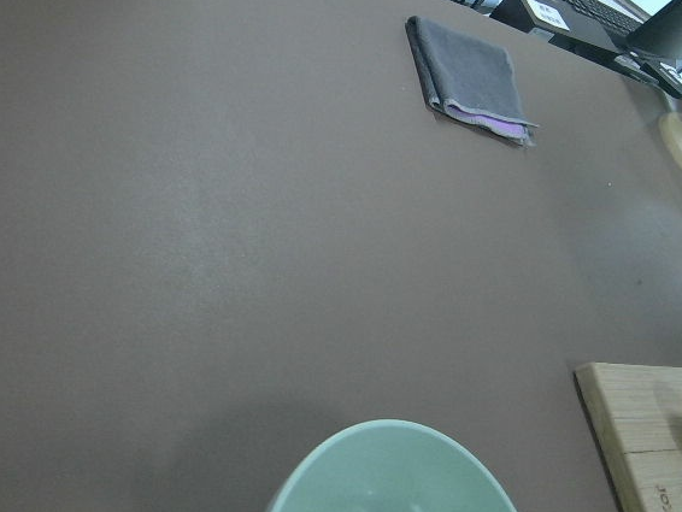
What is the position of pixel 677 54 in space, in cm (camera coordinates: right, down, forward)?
(50.9, -30.4, 85.4)

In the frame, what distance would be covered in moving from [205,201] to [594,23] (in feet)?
3.084

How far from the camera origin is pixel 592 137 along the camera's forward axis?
63.9 cm

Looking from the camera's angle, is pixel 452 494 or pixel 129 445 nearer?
pixel 129 445

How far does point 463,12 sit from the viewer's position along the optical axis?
2.068 feet

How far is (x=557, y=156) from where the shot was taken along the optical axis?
0.575 metres

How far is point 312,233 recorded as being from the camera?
353 millimetres

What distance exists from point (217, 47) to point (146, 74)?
66 mm

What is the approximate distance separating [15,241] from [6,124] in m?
0.069

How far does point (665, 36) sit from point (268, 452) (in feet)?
2.768

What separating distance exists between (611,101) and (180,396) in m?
0.678

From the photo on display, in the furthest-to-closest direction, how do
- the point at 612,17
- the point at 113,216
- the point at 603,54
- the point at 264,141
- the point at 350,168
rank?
the point at 612,17
the point at 603,54
the point at 350,168
the point at 264,141
the point at 113,216

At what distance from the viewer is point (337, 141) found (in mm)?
409

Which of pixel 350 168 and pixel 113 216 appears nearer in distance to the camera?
pixel 113 216

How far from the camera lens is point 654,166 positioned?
0.691 metres

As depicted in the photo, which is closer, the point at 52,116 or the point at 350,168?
the point at 52,116

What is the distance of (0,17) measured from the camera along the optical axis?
1.023 feet

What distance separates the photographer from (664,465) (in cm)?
39.0

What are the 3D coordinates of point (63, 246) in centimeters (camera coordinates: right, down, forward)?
(-13.4, -0.5, 26.7)

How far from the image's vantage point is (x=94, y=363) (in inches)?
9.79

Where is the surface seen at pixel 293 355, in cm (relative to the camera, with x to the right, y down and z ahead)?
(-2.6, 5.4, 30.3)

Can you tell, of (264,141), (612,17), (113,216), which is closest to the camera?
(113,216)

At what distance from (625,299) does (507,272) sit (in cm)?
14.5
